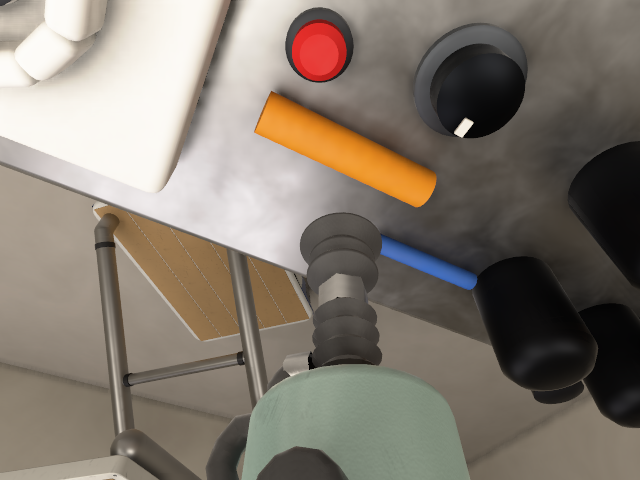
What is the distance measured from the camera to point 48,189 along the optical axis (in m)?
1.407

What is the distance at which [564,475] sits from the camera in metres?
2.173

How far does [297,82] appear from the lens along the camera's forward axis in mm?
335

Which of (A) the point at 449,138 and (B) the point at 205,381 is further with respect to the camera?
(B) the point at 205,381

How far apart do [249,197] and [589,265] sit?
384mm

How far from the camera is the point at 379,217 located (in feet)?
1.382

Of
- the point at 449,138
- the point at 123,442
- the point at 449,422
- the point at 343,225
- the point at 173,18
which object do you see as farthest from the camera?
the point at 123,442

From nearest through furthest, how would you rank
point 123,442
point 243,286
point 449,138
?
1. point 449,138
2. point 123,442
3. point 243,286

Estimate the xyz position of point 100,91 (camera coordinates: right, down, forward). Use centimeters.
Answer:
(-15.3, -10.4, 28.6)

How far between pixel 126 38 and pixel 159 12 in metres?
0.029

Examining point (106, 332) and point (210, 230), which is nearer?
point (210, 230)

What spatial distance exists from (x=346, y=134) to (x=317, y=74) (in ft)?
0.179

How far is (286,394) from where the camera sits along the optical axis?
0.069m

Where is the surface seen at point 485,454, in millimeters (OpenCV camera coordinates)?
(1078, 1397, 2670)

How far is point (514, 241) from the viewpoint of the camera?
0.440 meters

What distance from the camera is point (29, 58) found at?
23.8 centimetres

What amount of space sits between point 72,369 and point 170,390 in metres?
0.496

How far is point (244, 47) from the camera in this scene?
0.319m

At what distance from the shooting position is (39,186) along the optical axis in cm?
139.9

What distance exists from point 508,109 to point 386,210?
148 millimetres

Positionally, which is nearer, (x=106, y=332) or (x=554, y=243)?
(x=554, y=243)

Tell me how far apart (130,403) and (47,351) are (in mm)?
1146

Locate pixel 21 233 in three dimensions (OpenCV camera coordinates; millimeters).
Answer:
(-1114, -24, 1530)
